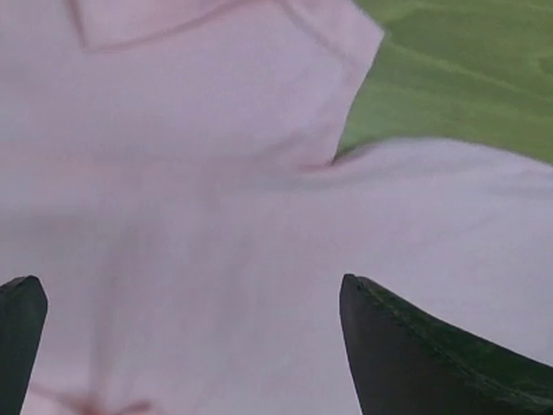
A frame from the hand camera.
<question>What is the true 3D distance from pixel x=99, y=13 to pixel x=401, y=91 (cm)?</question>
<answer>16.7 centimetres</answer>
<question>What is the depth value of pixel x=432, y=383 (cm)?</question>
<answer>9.4 centimetres</answer>
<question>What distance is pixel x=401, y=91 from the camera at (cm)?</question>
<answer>31.6 centimetres</answer>
